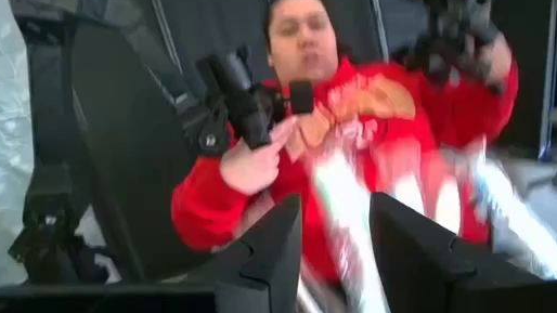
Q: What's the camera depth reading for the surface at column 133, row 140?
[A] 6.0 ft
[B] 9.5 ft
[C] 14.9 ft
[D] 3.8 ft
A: A
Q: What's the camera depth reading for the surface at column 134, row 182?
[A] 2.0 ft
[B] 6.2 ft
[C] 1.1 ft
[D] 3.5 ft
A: B
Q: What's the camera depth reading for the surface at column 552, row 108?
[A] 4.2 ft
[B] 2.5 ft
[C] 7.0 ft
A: C
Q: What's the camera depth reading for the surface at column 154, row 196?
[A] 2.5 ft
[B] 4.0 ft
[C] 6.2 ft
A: C
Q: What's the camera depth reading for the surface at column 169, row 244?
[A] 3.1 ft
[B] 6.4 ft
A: B
